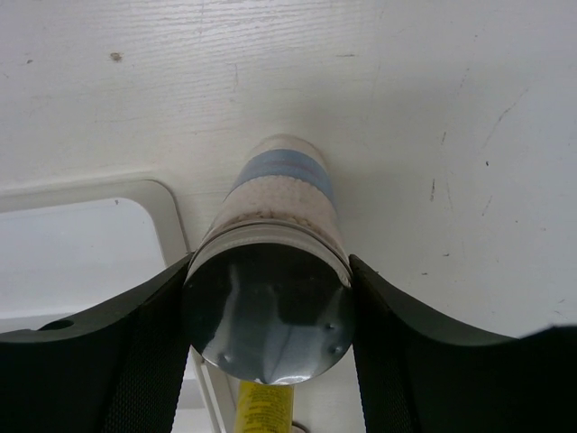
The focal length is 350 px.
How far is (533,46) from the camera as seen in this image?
0.21m

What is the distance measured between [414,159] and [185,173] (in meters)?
0.16

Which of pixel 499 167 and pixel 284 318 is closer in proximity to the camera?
pixel 284 318

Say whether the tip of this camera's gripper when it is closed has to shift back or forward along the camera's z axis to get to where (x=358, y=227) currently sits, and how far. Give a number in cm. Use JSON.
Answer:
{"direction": "forward", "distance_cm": 11.5}

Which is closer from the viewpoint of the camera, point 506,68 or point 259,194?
point 259,194

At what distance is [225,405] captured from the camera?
0.31 metres

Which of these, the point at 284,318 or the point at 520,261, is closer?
the point at 284,318

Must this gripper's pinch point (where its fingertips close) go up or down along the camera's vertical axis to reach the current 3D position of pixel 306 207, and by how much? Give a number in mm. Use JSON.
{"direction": "up", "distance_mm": 22}

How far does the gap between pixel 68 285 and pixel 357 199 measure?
239mm

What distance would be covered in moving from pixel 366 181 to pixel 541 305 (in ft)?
0.61

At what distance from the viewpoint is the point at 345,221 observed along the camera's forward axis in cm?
26.2

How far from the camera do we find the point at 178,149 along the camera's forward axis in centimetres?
24.2

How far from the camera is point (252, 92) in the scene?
0.23 metres

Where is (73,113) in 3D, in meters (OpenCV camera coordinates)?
(-0.143, -0.072, 0.232)

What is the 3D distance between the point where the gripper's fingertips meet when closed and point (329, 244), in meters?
0.04

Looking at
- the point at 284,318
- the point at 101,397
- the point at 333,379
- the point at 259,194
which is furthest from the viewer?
the point at 333,379

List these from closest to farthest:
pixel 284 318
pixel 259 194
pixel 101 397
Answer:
pixel 101 397
pixel 284 318
pixel 259 194

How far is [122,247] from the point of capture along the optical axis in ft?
0.88

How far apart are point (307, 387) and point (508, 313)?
18.8 cm

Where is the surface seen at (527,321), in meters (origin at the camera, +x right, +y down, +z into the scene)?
(0.203, 0.085, 0.297)

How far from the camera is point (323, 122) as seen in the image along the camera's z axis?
233 mm

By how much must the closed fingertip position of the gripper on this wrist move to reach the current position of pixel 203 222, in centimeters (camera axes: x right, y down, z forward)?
(-5.7, -1.6, 11.4)

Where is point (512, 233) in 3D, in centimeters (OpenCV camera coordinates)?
(16.9, 0.9, 26.4)

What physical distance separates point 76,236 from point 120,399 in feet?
0.74

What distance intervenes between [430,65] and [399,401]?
207 millimetres

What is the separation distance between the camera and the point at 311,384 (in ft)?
1.08

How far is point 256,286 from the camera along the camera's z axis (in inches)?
4.14
